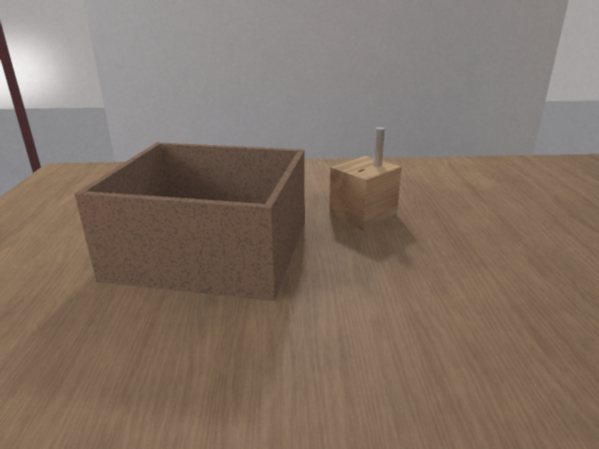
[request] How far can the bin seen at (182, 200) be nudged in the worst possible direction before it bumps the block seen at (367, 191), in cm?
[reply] 4 centimeters.
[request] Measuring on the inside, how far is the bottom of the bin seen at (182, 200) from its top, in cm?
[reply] 8 centimeters.
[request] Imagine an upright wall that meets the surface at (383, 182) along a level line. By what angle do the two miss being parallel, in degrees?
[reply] 0°.
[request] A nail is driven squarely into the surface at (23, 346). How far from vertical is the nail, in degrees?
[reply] 0°.
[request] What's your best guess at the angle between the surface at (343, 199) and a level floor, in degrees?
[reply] 90°.
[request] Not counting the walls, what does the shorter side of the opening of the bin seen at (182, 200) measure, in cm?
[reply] 14 centimeters.
